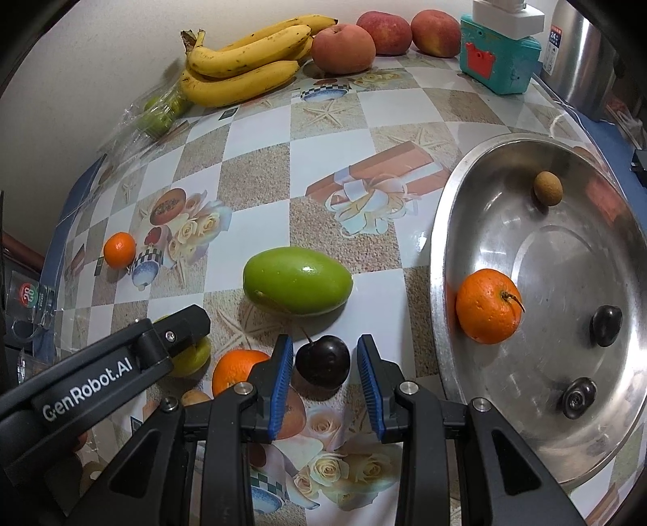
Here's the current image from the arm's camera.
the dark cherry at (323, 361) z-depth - 4.4 in
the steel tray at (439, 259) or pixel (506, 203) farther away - pixel (506, 203)
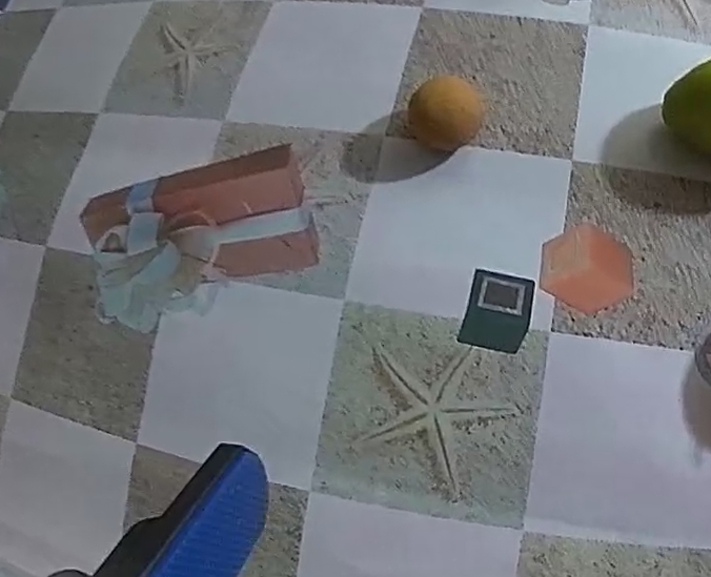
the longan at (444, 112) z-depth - 7.8 in
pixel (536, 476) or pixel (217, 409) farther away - pixel (217, 409)
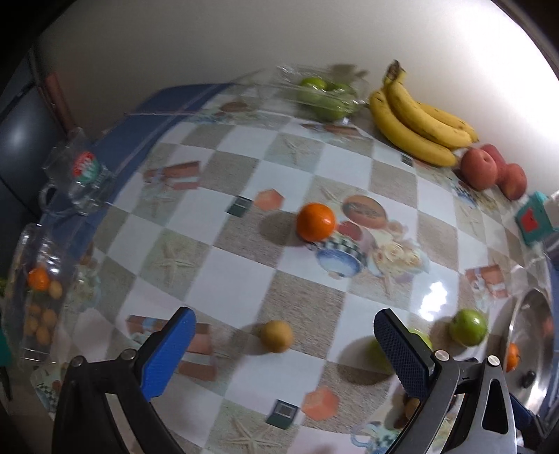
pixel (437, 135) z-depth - 8.7 in
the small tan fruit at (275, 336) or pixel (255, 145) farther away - pixel (255, 145)
